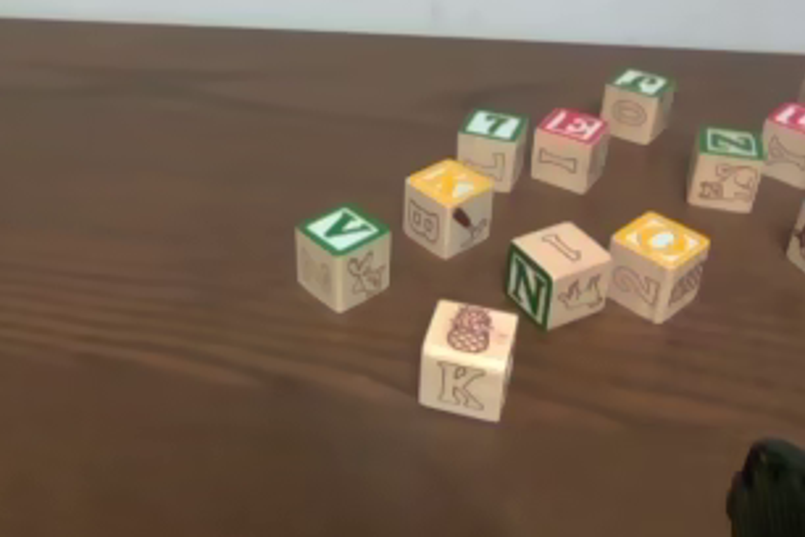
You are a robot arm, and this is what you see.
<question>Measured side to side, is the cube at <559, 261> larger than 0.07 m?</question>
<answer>No.</answer>
